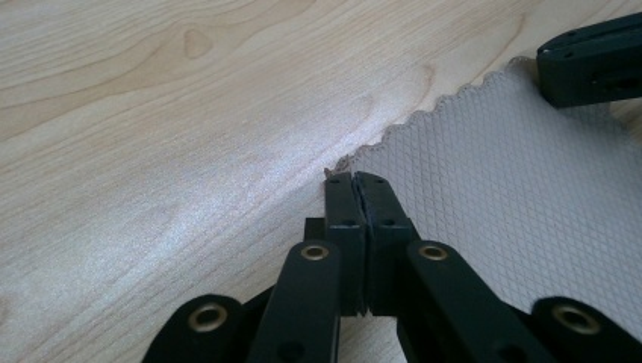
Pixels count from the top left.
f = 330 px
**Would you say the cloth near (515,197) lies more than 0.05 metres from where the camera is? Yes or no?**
Yes

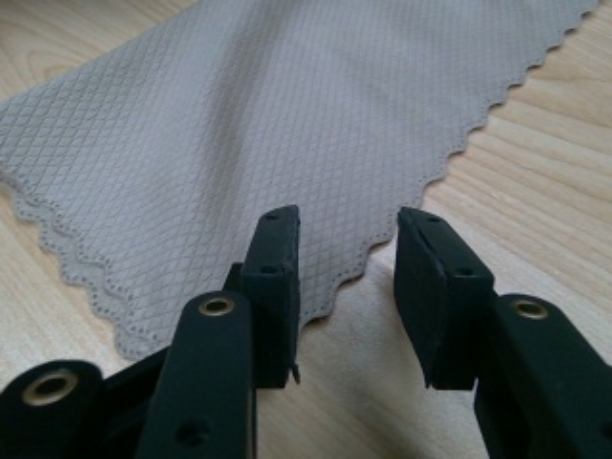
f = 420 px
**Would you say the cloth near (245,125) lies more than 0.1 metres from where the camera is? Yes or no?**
Yes

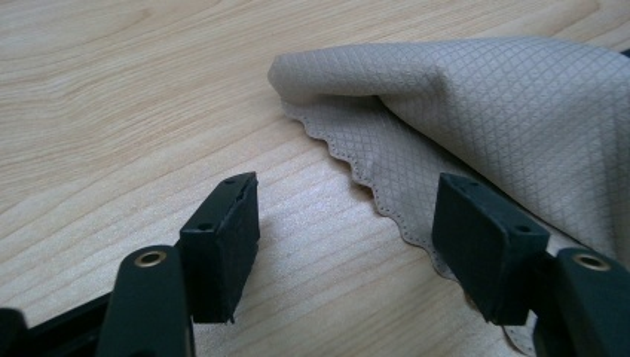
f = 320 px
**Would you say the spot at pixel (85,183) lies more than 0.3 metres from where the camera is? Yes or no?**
No

